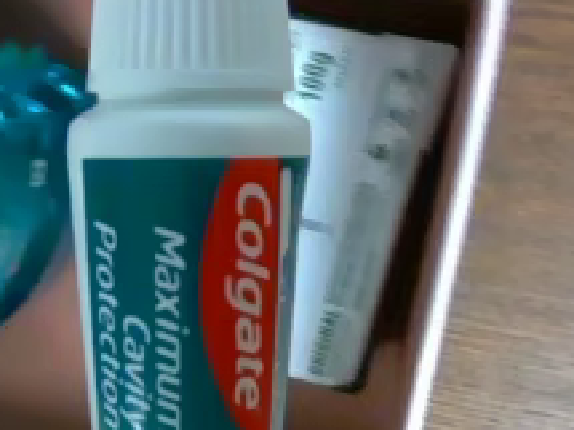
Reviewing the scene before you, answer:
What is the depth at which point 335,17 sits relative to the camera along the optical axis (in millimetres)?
213

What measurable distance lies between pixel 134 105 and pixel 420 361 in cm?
9.2

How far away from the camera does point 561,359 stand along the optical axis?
0.240 m

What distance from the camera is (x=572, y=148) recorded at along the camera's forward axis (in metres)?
0.227

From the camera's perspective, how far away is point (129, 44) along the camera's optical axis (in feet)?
0.234

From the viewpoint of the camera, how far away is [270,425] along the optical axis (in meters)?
0.074

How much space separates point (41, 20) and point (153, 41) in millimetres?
178

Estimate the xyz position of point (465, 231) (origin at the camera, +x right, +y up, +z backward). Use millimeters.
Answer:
(46, -5, -235)

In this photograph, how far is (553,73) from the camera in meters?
0.223

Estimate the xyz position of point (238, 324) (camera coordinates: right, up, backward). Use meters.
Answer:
(-0.004, -0.009, -0.070)

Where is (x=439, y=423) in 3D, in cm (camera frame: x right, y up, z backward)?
(4.2, -5.9, -24.9)

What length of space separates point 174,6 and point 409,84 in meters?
0.136

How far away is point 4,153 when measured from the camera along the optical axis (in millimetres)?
182

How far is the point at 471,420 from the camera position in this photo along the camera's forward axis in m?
0.247

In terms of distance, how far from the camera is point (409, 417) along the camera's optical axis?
15.2 cm
